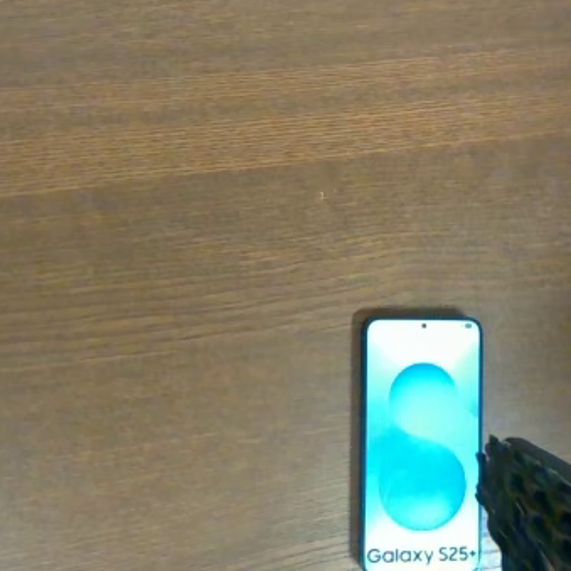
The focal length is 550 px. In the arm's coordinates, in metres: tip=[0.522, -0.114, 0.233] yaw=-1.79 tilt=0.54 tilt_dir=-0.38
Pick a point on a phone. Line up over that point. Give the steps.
Phone: at (420, 512)
Where the gripper would land: (199, 352)
Offset right in the image ≈ 0.139 m
Offset up in the image ≈ -0.098 m
Image right, in the arm's axes = (cos(yaw), sin(yaw)) = (cos(-1.79), sin(-1.79)) = (-0.217, -0.976)
Image up, in the arm's axes = (-sin(yaw), cos(yaw)) = (0.976, -0.217)
Move = offset right × image right + offset up × image up = 0.139 × (-0.217, -0.976) + (-0.098) × (0.976, -0.217) = (-0.126, -0.114) m
Goal = tip + move = (0.522, -0.114) + (-0.126, -0.114) = (0.396, -0.228) m
Distance to move = √((-0.126)² + (-0.114)²) = 0.170 m
Lined up already (within 0.02 m)? 0.170 ≥ 0.02, so no
